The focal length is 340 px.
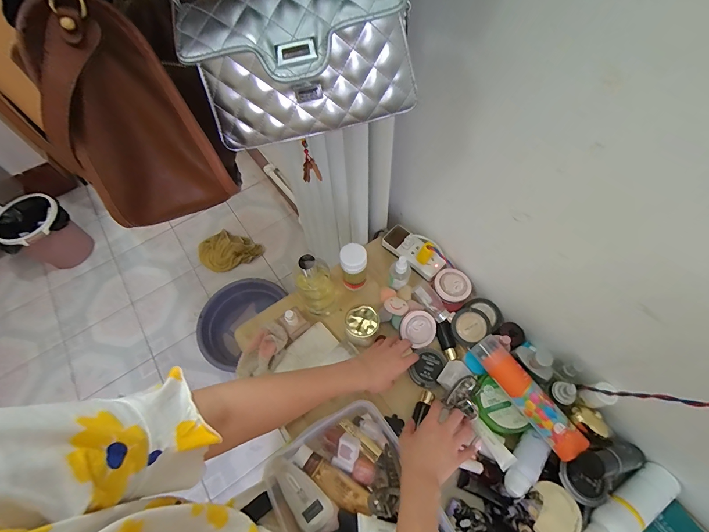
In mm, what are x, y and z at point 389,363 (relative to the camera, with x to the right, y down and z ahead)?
(55, 155, 534)

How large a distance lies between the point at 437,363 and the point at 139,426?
1.633 ft

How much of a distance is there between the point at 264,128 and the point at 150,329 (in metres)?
1.447

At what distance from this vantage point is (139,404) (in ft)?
0.889

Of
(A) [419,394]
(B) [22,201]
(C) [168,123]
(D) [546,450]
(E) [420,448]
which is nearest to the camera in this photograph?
(C) [168,123]

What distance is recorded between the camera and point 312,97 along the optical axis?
32.7cm

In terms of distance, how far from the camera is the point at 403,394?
24.77 inches

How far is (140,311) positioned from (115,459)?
1.563 metres

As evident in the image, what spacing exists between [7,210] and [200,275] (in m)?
0.914

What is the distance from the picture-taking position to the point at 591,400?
537 millimetres

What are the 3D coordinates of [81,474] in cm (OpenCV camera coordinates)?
(-17.0, 13.0, 20.9)

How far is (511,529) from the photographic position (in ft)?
1.589

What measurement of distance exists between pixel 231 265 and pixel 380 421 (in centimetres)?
130.3

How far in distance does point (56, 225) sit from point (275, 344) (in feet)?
5.187

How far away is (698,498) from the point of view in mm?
490

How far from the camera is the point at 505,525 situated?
1.610 ft

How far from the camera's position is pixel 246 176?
211.7cm

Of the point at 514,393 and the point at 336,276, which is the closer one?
the point at 514,393

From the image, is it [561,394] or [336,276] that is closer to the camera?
[561,394]

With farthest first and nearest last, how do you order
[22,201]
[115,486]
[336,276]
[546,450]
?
[22,201]
[336,276]
[546,450]
[115,486]

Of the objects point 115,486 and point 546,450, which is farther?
point 546,450

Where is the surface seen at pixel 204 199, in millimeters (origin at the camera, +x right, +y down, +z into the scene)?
(-163, -73, 368)

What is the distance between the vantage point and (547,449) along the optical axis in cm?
52.4
